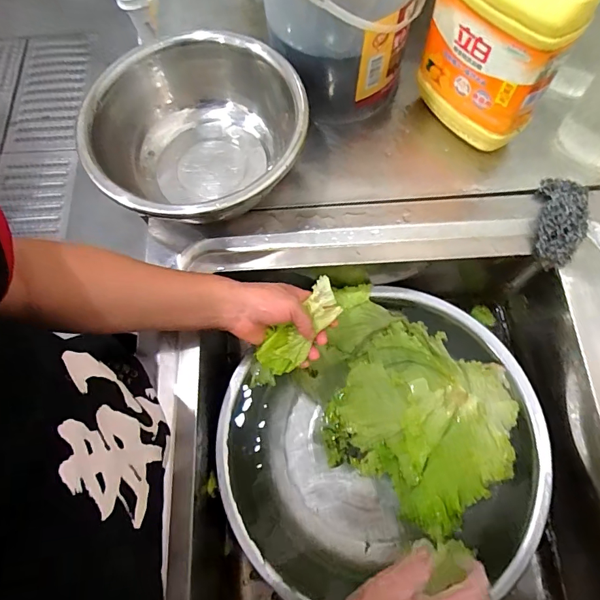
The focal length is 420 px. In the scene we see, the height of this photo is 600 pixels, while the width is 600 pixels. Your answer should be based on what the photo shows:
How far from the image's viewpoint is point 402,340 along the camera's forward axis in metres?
0.541

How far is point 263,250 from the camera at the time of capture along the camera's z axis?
493 millimetres

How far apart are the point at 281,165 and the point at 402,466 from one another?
0.368 m

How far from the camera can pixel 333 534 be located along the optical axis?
20.58 inches

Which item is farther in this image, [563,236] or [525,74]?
[563,236]

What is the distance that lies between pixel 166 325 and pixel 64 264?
103 mm

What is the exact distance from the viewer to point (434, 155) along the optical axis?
1.666 ft

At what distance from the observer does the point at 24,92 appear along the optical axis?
1.310 meters

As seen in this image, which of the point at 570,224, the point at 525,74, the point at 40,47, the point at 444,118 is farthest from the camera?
the point at 40,47

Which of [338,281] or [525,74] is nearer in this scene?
[525,74]

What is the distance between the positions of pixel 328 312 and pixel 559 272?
26.0 centimetres

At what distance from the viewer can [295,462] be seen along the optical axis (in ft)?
1.842

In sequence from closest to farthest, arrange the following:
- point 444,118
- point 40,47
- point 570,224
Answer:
point 570,224 → point 444,118 → point 40,47

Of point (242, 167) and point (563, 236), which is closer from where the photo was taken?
point (563, 236)

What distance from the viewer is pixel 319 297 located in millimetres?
465

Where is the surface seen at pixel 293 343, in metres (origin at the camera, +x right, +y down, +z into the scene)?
(-0.007, 0.047, 0.461)

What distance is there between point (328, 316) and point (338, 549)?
0.934ft

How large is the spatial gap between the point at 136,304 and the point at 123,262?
0.126 feet

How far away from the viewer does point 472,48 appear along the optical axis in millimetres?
406

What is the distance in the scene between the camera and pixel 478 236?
49.1cm

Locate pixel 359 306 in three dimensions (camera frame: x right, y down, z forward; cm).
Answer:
(7.7, 0.8, 55.4)

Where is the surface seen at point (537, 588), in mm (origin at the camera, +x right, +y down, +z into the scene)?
(282, 343, 507)

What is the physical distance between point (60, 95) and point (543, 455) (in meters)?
1.583
